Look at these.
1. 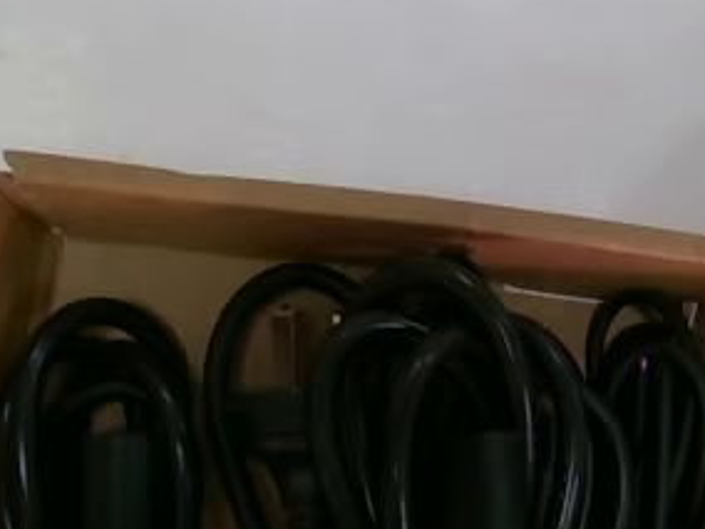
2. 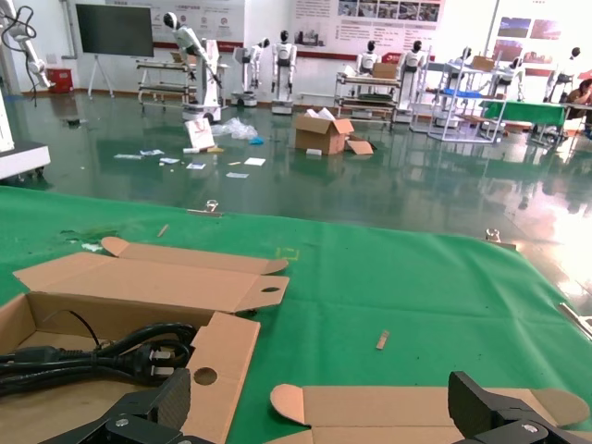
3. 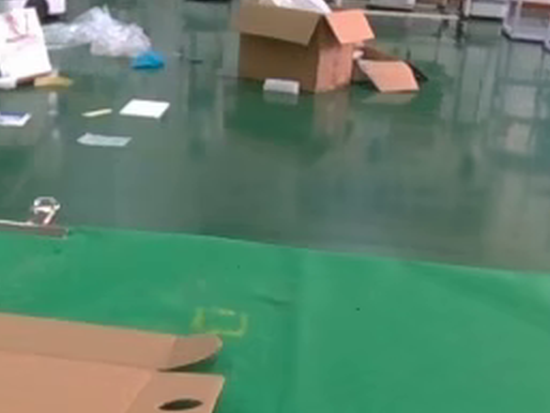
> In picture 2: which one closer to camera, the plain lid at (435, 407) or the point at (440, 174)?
plain lid at (435, 407)
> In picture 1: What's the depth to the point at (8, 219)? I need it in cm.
22.7
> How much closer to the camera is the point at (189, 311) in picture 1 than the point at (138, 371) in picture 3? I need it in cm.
28.5
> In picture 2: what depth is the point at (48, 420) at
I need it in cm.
31.5
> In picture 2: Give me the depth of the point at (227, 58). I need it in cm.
580.9
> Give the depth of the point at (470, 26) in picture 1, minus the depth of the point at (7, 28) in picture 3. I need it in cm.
-366.1
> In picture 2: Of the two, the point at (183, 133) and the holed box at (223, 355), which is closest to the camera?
holed box at (223, 355)
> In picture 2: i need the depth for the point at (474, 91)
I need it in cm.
501.1
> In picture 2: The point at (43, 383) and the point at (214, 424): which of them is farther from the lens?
point at (43, 383)
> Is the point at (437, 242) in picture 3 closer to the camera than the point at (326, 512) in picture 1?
No
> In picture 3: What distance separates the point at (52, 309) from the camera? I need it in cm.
61.9
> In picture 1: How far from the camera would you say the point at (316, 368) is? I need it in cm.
21.0
